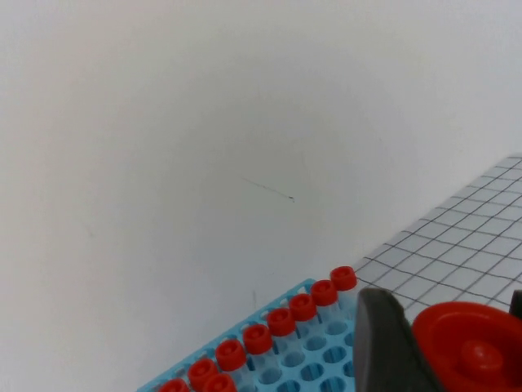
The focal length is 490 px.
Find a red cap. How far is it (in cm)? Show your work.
Location: (231, 355)
Edges: (225, 340), (235, 369)
Size in pixels = √((235 − 225)² + (369 − 340)²) = 31 px
Real size ≈ 2.9 cm
Depth = focal length × real size ÷ size in pixels = 490 × 2.9 ÷ 31 = 45.8 cm
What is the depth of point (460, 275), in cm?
66.5
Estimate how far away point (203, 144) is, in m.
0.600
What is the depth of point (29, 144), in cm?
49.5
